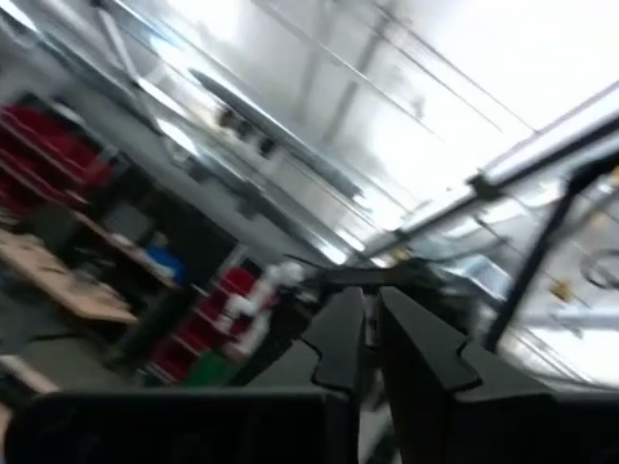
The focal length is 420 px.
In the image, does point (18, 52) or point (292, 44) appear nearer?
point (292, 44)

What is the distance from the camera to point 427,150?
10.724 ft

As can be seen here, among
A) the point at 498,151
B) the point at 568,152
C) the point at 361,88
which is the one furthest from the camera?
the point at 361,88

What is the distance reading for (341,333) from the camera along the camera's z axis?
0.248ft

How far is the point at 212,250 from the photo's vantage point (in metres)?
4.79

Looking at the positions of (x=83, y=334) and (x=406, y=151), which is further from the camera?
(x=83, y=334)

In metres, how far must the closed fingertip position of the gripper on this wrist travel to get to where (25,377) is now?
0.90

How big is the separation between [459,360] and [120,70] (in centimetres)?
534.1

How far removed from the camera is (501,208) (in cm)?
333.6

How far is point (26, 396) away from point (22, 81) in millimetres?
5012

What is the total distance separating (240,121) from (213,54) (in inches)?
33.42

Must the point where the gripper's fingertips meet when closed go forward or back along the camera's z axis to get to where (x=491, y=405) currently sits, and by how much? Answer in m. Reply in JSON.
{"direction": "back", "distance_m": 0.062}

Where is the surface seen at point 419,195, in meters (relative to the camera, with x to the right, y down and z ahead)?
(1.027, -0.341, 3.836)

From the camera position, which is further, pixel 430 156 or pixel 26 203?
pixel 26 203

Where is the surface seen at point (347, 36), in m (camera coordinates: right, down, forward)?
(0.258, -1.314, 2.802)

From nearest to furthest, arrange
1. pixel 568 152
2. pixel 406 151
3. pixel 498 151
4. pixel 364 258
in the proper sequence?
pixel 568 152, pixel 498 151, pixel 406 151, pixel 364 258

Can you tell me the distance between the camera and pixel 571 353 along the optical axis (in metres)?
3.98

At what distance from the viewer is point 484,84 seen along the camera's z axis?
8.059 feet

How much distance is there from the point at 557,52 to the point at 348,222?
3081 mm

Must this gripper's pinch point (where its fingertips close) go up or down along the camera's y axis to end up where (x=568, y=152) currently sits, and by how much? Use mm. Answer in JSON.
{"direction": "up", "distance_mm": 292}

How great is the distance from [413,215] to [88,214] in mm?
3430

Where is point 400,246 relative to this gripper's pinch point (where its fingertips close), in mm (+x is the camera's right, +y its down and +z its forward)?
(723, 101, 3249)

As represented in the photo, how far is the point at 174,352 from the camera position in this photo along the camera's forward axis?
425.3 cm

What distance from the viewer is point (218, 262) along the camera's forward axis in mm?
4755

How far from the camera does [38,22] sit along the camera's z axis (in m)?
4.66

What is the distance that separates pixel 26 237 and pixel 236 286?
235.6 centimetres

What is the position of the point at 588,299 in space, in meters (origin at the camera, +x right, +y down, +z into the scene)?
(2.310, 0.560, 3.288)
